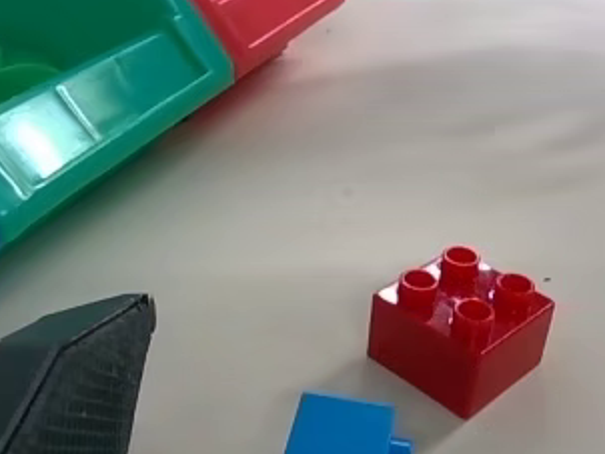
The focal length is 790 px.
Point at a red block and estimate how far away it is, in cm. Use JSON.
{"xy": [457, 325], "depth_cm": 17.5}
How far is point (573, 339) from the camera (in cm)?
20.5
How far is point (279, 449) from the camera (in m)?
0.167
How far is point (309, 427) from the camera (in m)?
0.155
